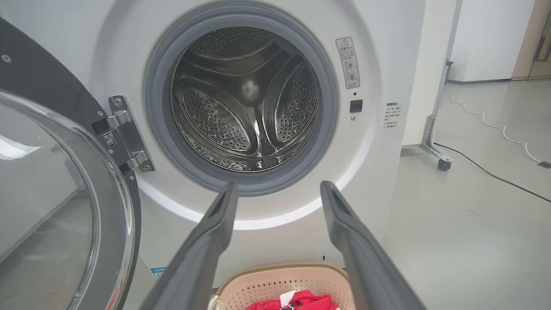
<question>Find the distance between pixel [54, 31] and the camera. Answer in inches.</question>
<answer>10.6 inches</answer>
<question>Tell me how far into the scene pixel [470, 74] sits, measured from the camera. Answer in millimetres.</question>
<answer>2239 millimetres</answer>
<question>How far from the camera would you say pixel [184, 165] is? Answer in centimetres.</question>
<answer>40.4 centimetres</answer>
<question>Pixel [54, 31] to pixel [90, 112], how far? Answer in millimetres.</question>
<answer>125 millimetres</answer>
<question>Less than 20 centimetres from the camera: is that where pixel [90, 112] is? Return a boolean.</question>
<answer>false</answer>
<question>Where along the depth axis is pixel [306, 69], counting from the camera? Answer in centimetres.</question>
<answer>36.4 centimetres</answer>
